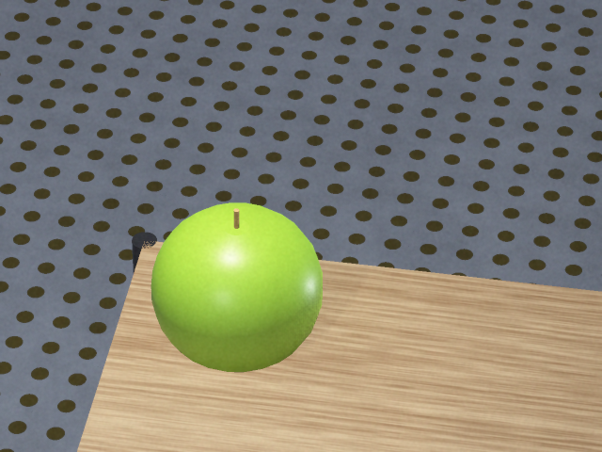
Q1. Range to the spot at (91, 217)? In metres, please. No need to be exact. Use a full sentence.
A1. The camera is separated from the spot at (91, 217) by 3.3 m.

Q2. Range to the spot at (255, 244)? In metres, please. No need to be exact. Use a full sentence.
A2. The camera is separated from the spot at (255, 244) by 1.1 m.

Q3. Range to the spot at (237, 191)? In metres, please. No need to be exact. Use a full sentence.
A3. The camera is separated from the spot at (237, 191) by 3.3 m.

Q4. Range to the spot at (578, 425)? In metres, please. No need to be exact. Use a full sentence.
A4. The camera is separated from the spot at (578, 425) by 1.2 m.

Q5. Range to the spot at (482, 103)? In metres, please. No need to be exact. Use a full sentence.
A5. The camera is separated from the spot at (482, 103) by 3.5 m.

